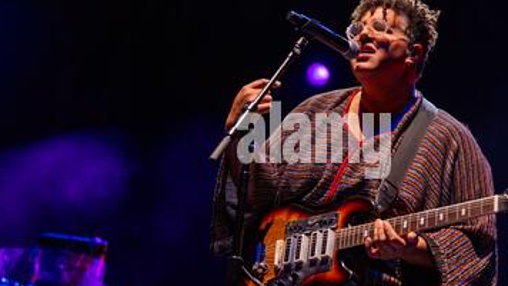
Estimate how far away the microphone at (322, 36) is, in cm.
321.3
